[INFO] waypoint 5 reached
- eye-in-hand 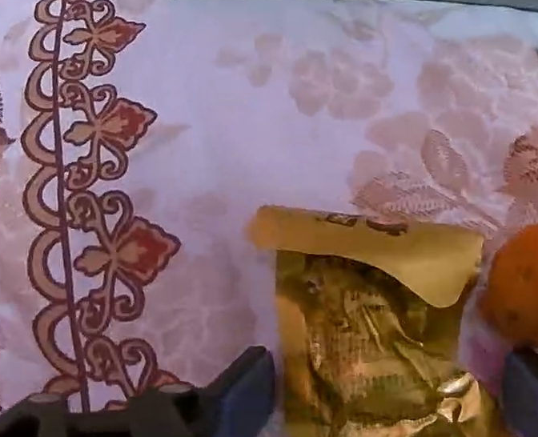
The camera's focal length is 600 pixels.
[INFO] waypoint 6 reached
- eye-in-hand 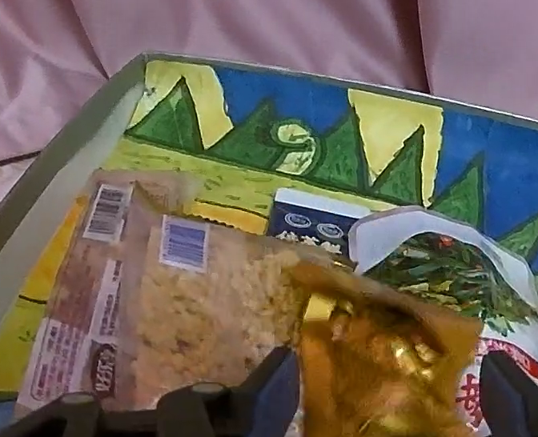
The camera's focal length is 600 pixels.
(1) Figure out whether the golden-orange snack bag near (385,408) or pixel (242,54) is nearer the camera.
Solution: golden-orange snack bag near (385,408)
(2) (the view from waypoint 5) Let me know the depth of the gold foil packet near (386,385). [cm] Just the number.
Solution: 13.4
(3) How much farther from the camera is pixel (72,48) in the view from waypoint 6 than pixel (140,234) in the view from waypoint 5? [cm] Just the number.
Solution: 17.9
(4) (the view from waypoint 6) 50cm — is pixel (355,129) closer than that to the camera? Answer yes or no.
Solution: yes
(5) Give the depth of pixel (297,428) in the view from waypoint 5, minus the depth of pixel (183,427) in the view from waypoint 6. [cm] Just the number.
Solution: 4.5
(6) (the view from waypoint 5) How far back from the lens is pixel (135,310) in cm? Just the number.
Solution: 16.9
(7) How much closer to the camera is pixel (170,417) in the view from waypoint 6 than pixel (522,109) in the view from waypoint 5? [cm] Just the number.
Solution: 9.3
